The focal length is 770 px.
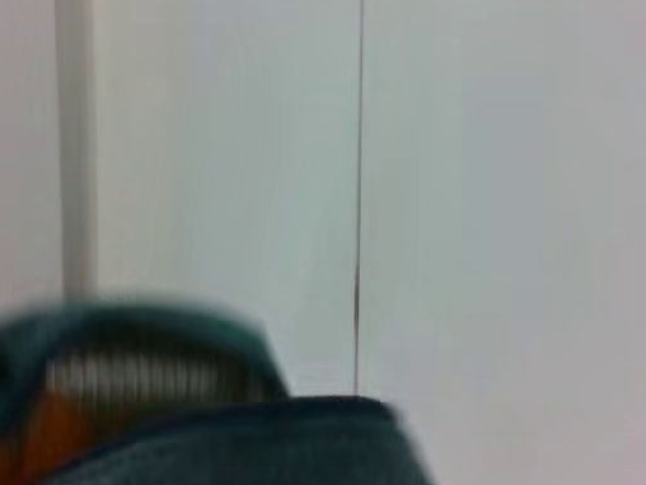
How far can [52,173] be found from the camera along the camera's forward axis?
1.115 meters

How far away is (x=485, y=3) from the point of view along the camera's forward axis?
0.456 metres

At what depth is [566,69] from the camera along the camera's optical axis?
418 millimetres

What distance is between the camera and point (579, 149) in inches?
16.39

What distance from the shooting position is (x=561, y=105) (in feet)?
1.386

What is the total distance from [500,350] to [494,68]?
17.0 centimetres

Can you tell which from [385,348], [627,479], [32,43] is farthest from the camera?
[32,43]

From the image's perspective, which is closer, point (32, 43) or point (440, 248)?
point (440, 248)

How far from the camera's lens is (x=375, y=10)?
0.537m

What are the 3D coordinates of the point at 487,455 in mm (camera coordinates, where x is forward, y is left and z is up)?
(494, -103, -133)

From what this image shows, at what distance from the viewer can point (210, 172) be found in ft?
2.482

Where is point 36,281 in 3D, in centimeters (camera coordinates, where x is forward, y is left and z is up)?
(114.0, 42.4, -5.8)

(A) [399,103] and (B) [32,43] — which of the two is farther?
(B) [32,43]

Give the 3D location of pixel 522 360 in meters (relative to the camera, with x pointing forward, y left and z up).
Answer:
(0.462, -0.117, -0.070)

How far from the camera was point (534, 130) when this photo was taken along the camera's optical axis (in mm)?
438

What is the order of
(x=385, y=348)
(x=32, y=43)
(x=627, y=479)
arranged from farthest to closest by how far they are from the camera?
(x=32, y=43) > (x=385, y=348) > (x=627, y=479)

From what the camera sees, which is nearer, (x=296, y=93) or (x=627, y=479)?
(x=627, y=479)

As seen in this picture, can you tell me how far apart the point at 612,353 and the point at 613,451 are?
5.3 cm

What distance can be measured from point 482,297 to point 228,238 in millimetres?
326

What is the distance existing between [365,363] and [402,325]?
55mm

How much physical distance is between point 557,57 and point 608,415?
193mm

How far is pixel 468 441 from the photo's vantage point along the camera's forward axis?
1.661 feet

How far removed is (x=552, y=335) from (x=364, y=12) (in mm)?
262
